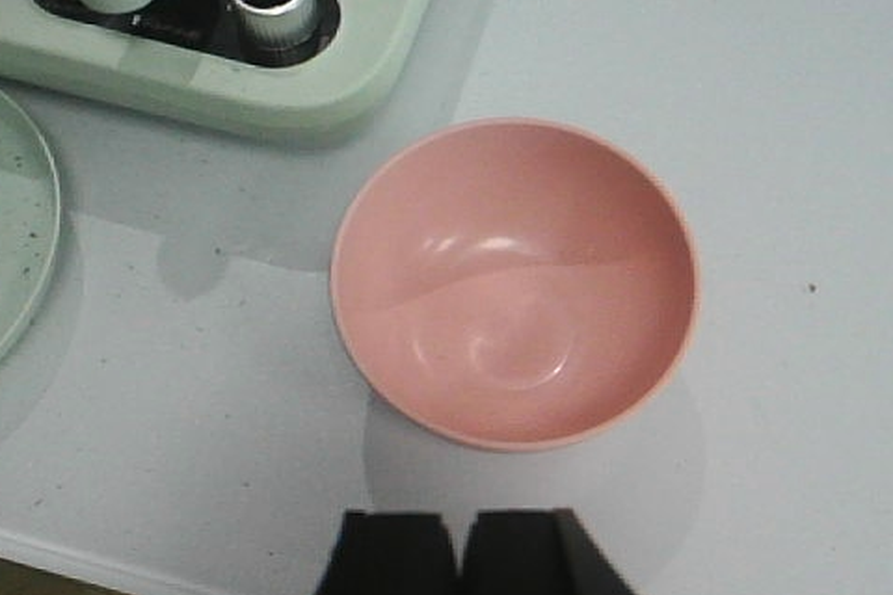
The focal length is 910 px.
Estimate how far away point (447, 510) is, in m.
0.364
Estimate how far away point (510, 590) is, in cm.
9.6
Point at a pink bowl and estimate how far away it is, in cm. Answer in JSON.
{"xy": [516, 261], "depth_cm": 39.2}
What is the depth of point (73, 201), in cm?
41.3
